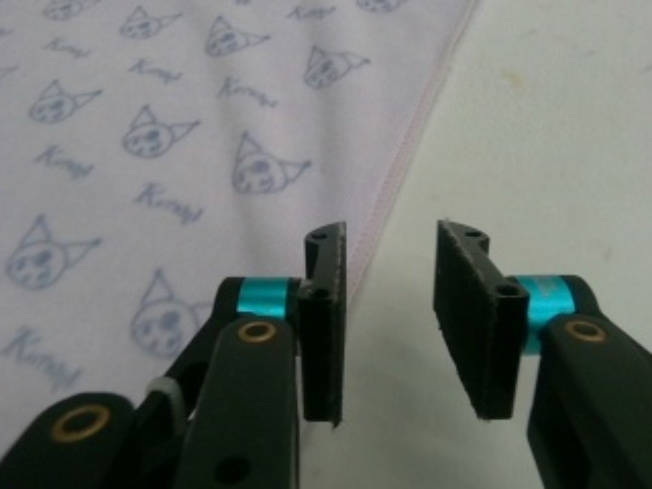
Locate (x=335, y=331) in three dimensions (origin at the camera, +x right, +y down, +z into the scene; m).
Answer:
(0.002, 0.015, 0.076)

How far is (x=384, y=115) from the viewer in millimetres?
173

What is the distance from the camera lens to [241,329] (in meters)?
0.07

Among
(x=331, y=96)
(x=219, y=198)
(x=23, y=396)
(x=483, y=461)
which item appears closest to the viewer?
(x=483, y=461)

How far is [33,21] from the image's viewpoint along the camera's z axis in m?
0.24

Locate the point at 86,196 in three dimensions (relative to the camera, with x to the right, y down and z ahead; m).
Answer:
(-0.089, -0.018, 0.168)

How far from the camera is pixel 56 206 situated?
0.548 ft

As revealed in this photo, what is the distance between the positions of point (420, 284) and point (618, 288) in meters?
0.06

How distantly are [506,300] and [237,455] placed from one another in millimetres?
47

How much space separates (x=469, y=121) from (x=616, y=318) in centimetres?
8.6

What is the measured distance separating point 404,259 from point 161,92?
13.2 centimetres

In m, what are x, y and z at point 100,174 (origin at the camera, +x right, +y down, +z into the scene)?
(-0.087, -0.027, 0.174)

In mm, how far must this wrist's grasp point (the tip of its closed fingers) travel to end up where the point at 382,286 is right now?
24

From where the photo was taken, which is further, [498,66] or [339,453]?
[498,66]

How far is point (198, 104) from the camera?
0.619ft

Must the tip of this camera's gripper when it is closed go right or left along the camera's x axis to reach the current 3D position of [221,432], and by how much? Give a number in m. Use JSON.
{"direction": "left", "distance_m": 0.026}

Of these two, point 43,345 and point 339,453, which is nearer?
point 339,453

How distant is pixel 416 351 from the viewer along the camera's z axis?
0.12 meters

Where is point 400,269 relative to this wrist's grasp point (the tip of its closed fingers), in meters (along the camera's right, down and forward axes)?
(0.010, -0.001, 0.026)

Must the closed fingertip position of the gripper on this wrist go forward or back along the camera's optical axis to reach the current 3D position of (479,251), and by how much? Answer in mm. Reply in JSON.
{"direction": "back", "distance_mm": 25}

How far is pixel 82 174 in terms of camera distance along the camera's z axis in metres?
0.17

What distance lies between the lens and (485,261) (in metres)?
0.08

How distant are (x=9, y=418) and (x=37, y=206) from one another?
0.250 ft

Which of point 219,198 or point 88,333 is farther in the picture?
point 219,198

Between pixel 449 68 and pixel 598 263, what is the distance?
100 millimetres

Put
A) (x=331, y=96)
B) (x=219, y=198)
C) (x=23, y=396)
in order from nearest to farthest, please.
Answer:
(x=23, y=396) < (x=219, y=198) < (x=331, y=96)

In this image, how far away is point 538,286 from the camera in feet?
0.26
